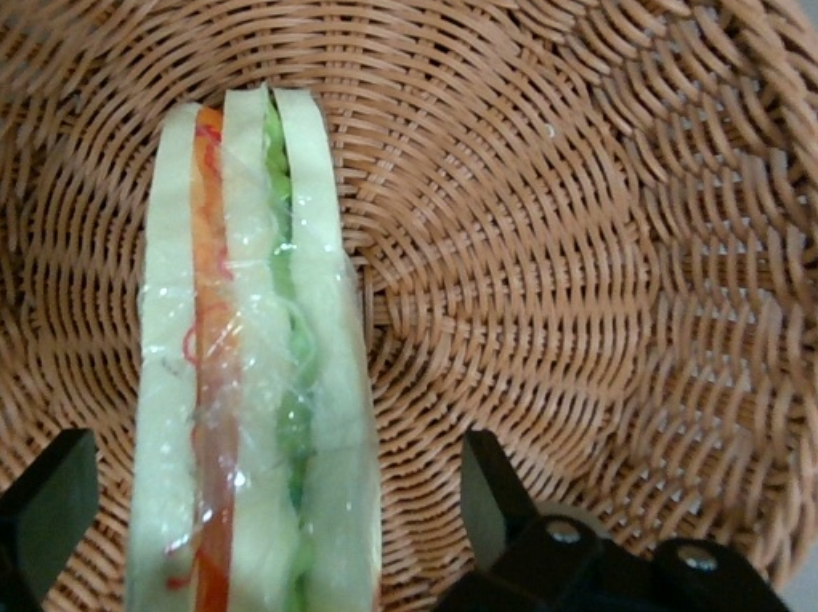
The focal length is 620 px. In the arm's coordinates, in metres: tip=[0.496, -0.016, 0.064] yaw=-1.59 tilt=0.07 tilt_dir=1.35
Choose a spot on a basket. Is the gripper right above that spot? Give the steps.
Basket: at (583, 169)
Spot straight below the gripper: (283, 439)
Offset right in the image ~ 0.090 m
Offset up in the image ~ 0.068 m
Image right, in the arm's axes = (cos(yaw), sin(yaw)) = (cos(-1.59), sin(-1.59)) = (-0.019, -1.000)
Image up, in the arm's axes = (-sin(yaw), cos(yaw)) = (1.000, -0.019)
Move = offset right * image right + offset up * image up = 0.090 * (-0.019, -1.000) + 0.068 * (1.000, -0.019) = (0.066, -0.091) m
Goal = tip + move = (0.496, -0.016) + (0.066, -0.091) = (0.562, -0.107) m
Length of the move = sqrt(0.066**2 + (-0.091)**2) = 0.112 m
Lined up (within 0.02 m)? 0.112 >= 0.02, so no
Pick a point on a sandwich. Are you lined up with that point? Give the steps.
Sandwich: at (249, 377)
Spot straight below the gripper: (283, 439)
Offset right in the image ~ -0.003 m
Offset up in the image ~ 0.028 m
Image right, in the arm's axes = (cos(yaw), sin(yaw)) = (cos(-1.59), sin(-1.59)) = (-0.019, -1.000)
Image up, in the arm's axes = (-sin(yaw), cos(yaw)) = (1.000, -0.019)
Move = offset right * image right + offset up * image up = -0.003 * (-0.019, -1.000) + 0.028 * (1.000, -0.019) = (0.028, 0.002) m
Goal = tip + move = (0.496, -0.016) + (0.028, 0.002) = (0.524, -0.014) m
Length of the move = sqrt(0.028**2 + 0.002**2) = 0.028 m
Lined up (within 0.02 m)? 0.028 >= 0.02, so no
